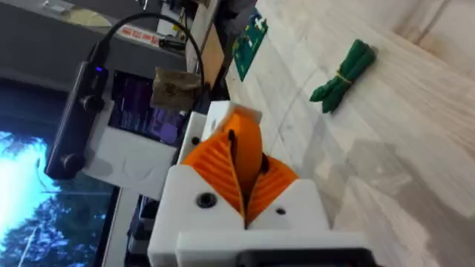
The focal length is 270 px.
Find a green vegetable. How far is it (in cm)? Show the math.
Location: (343, 74)
Opposite edges: (322, 103), (368, 45)
Span in the image = sqrt((368 - 322)^2 + (103 - 45)^2) = 74 px
Physical span: about 8.8 cm
Depth = focal length * physical span / span in the image = 270 * 8.8 / 74 = 32.1 cm
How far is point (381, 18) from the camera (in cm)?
32.6
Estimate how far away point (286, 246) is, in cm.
10.5
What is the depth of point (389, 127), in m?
0.282
